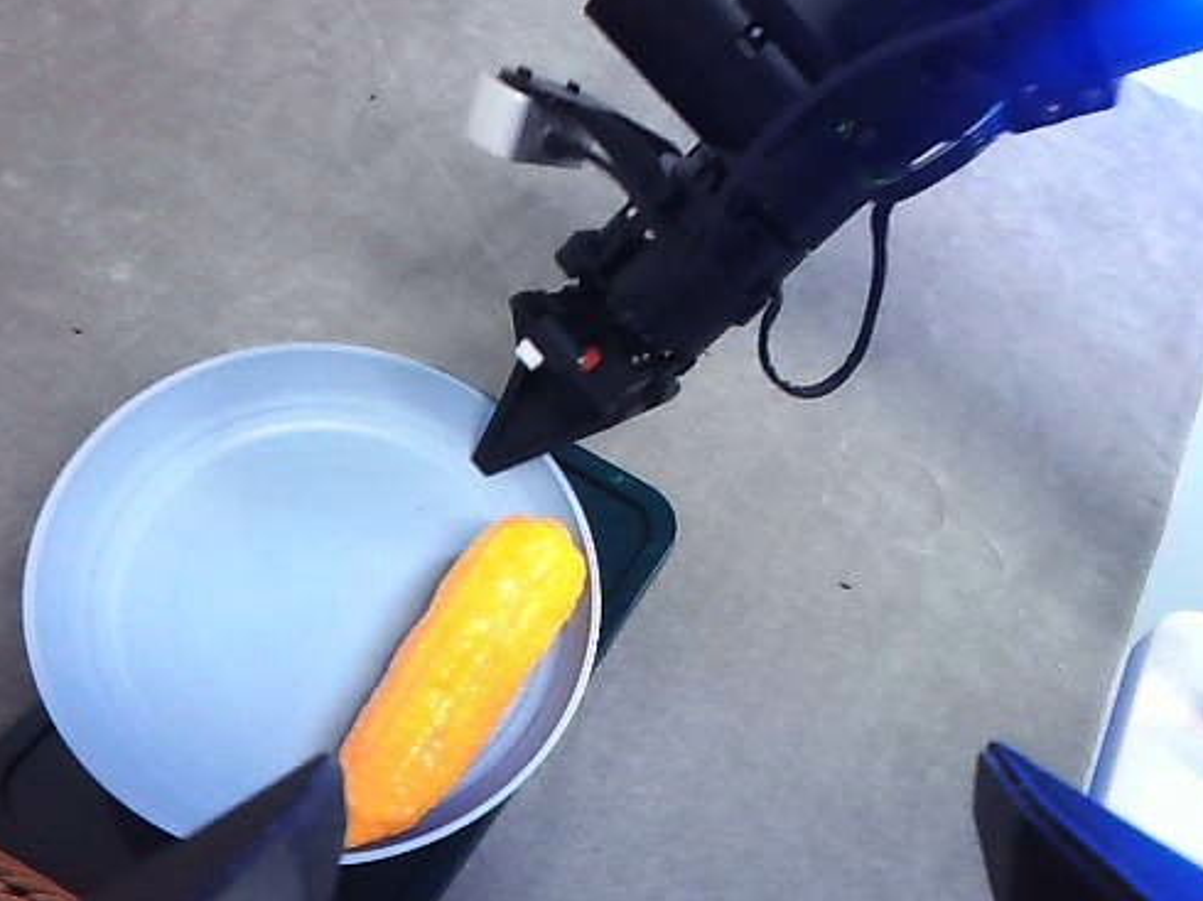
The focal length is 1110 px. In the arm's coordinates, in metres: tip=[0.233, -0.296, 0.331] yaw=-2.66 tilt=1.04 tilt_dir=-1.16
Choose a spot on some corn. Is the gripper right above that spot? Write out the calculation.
Corn: pixel (462, 671)
Where the gripper would land: below the image
Gap right in the image ≈ -0.046 m
Gap up in the image ≈ 0.161 m
Image right, in the arm's axes = (cos(yaw), sin(yaw)) = (cos(-2.66), sin(-2.66)) = (-0.886, -0.463)
Image up, in the arm's axes = (-sin(yaw), cos(yaw)) = (0.463, -0.886)
Move = gap right · image right + gap up · image up = -0.046 · (-0.886, -0.463) + 0.161 · (0.463, -0.886) = (0.115, -0.121) m
New position = tip + move = (0.233, -0.296) + (0.115, -0.121) = (0.348, -0.417) m
Length of the move = √(0.115² + (-0.121)²) = 0.167 m
Lined up (within 0.02 m)? 0.167 ≥ 0.02, so no
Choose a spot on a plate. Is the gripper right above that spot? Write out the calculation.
Plate: pixel (232, 560)
Where the gripper would land: below the image
Gap right in the image ≈ -0.148 m
Gap up in the image ≈ 0.223 m
Image right, in the arm's axes = (cos(yaw), sin(yaw)) = (cos(-2.66), sin(-2.66)) = (-0.886, -0.463)
Image up, in the arm's axes = (-sin(yaw), cos(yaw)) = (0.463, -0.886)
Move = gap right · image right + gap up · image up = -0.148 · (-0.886, -0.463) + 0.223 · (0.463, -0.886) = (0.234, -0.129) m
New position = tip + move = (0.233, -0.296) + (0.234, -0.129) = (0.467, -0.425) m
Length of the move = √(0.234² + (-0.129)²) = 0.267 m
Lined up (within 0.02 m)? 0.267 ≥ 0.02, so no
